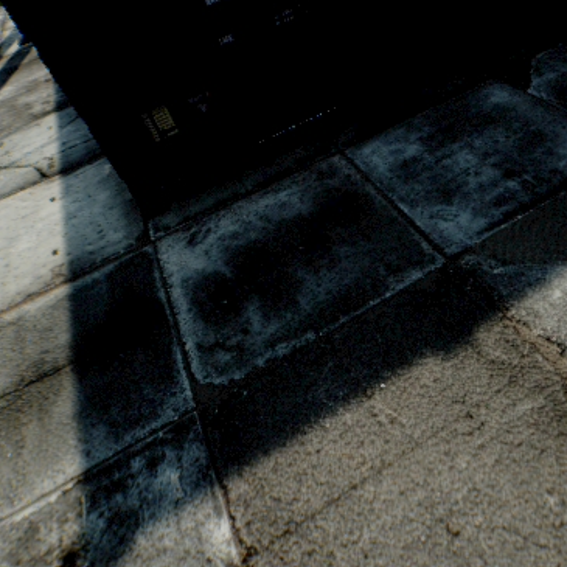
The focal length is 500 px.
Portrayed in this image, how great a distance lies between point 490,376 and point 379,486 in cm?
92

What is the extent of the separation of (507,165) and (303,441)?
9.40 feet

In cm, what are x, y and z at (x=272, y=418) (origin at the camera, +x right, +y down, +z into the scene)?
(-4, 83, 340)

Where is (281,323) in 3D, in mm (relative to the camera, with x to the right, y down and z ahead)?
(11, 271, 3843)

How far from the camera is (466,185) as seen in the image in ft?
13.6

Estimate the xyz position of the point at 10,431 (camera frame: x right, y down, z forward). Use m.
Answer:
(-1.88, 0.98, 4.02)

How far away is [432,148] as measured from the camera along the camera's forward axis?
4585 millimetres

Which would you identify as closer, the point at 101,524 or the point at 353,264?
the point at 101,524

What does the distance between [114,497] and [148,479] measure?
8.4 inches

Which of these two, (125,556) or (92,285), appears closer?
(125,556)

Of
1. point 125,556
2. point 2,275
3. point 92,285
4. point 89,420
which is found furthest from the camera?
point 2,275

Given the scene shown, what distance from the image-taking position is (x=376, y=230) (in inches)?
163

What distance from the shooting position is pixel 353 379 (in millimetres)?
3372

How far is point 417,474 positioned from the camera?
9.51 ft

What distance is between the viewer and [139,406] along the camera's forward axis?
380 centimetres

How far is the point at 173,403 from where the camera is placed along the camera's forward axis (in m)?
3.72

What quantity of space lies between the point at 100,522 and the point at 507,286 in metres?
2.95

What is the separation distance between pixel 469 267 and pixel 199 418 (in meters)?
2.15

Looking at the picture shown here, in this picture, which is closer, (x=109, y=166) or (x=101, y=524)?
(x=101, y=524)

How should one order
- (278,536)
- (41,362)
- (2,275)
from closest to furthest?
(278,536) → (41,362) → (2,275)

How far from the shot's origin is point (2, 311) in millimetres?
4929

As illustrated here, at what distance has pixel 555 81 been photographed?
4677 mm

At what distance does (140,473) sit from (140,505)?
0.19 meters
